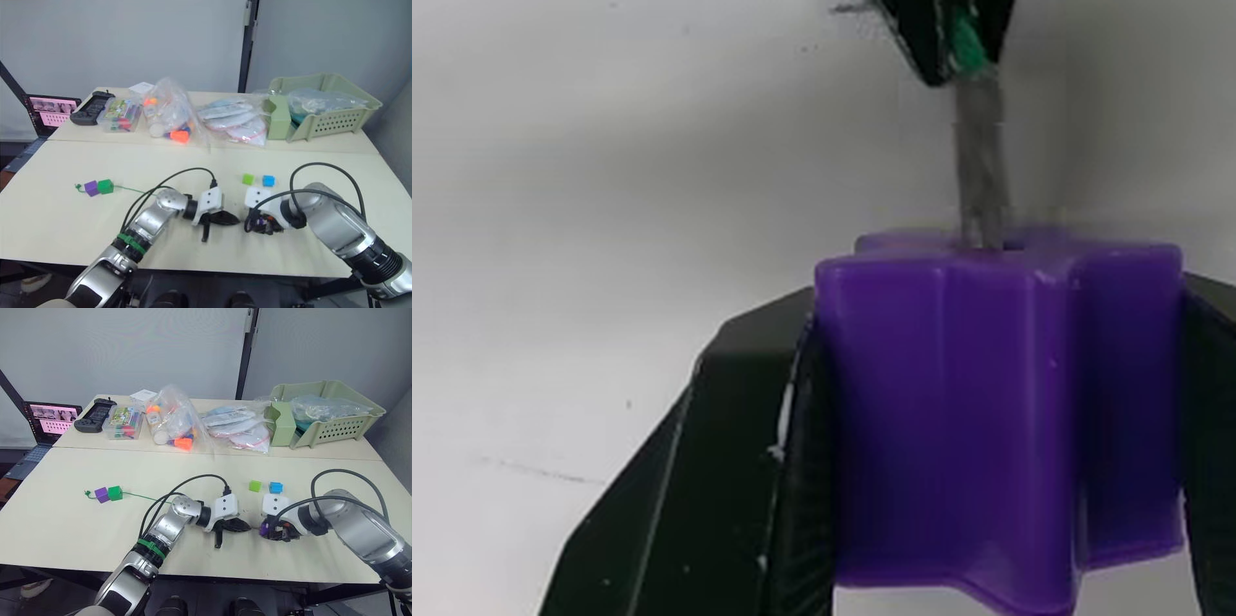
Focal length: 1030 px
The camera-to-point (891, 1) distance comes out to 9.5 centimeters.
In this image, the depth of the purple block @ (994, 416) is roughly 8.0 centimeters.
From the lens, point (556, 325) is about 11.0 centimeters away.
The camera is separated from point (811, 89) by 10.5 centimeters.
